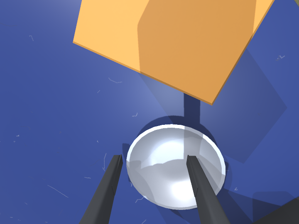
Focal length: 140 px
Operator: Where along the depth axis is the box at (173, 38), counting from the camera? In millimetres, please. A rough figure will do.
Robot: 52
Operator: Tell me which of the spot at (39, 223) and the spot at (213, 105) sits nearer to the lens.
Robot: spot at (213, 105)
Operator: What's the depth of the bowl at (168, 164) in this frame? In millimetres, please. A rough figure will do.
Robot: 150
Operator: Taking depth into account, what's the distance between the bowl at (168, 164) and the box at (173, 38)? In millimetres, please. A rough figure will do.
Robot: 130
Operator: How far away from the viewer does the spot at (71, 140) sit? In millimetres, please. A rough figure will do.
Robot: 171
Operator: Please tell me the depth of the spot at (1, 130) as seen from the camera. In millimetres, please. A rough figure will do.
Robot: 191
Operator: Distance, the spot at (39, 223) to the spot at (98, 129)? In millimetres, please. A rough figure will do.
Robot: 215
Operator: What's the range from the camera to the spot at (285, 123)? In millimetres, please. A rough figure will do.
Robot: 122
